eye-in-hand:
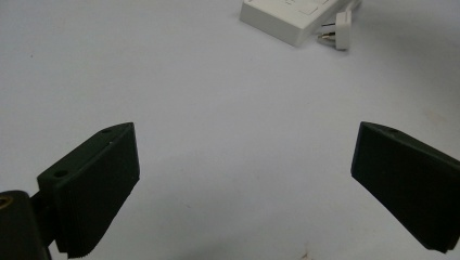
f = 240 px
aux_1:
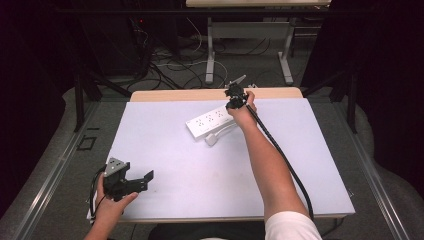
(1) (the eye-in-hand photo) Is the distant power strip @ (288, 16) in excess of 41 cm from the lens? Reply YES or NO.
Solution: NO
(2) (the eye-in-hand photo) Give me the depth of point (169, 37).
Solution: about 26.6 cm
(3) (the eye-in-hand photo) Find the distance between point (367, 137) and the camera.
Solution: about 9.1 cm
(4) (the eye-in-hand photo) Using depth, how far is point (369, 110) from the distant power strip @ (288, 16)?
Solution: about 14.3 cm
